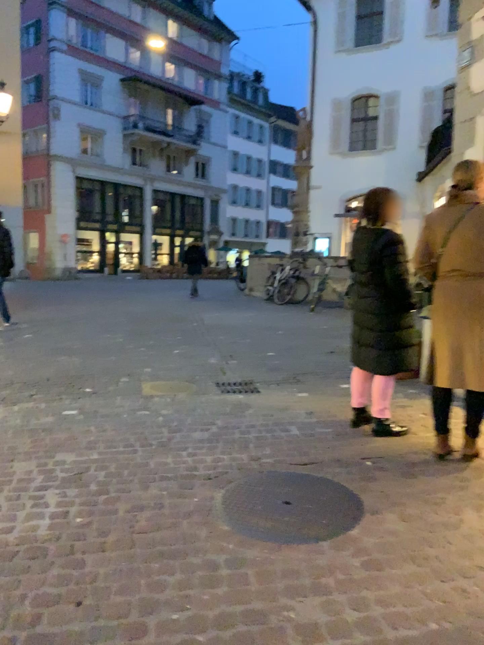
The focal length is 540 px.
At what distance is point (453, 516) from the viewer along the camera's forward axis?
8.05 ft

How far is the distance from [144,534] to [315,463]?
1153 millimetres

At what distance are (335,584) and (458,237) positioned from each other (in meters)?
1.92

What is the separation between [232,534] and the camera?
2350 mm

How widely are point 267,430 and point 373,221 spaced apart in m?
1.56

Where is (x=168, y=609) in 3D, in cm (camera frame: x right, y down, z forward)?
(-25, 102, 185)

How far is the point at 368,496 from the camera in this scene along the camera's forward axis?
269 centimetres

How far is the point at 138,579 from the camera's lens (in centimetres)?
202

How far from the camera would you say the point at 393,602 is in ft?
6.14

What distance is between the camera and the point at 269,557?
85.7 inches

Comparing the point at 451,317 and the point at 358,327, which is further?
the point at 358,327

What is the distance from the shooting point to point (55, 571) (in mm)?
2080

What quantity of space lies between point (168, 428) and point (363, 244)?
5.89 feet

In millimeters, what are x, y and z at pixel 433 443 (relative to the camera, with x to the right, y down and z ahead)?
(1202, 799, 3350)

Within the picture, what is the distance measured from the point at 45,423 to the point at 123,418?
1.76ft

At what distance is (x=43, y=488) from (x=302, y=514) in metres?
1.33

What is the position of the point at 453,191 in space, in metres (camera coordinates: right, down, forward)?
(1.21, -0.71, 3.06)

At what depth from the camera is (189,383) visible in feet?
15.9

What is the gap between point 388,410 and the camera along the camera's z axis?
3.87 m
